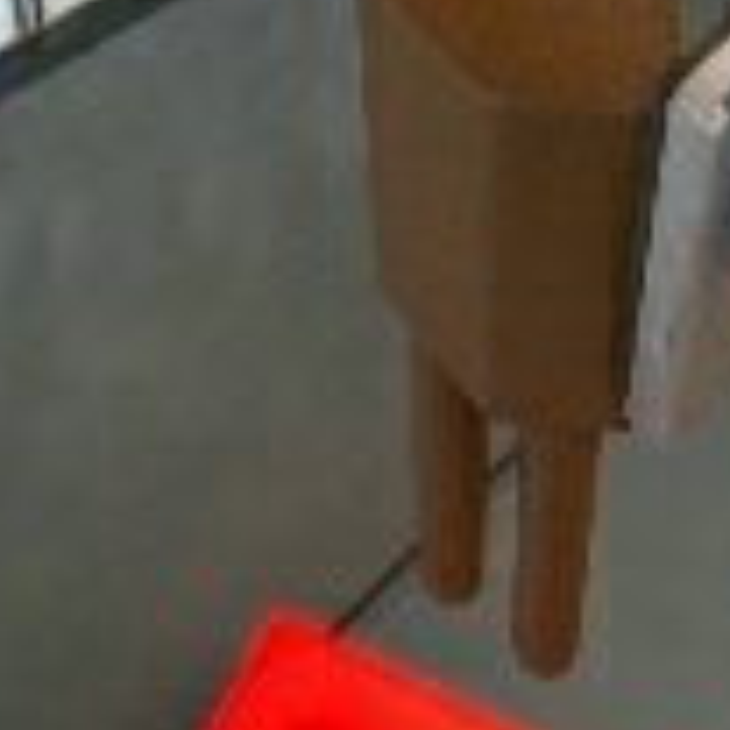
Q1. I'd like the distance from the camera to point (542,244). Measure in centimetres. A rough figure will do. Leave out the unit.
A1. 12

Q2. Estimate how far from the lens point (719,223) is. Measure in centimetres. A rough figure will do. Leave out the unit.
A2. 11

Q3. What's the z-distance of point (187,365) from the camera? Measure in centimetres. A rough figure will do. Leave out the unit.
A3. 47

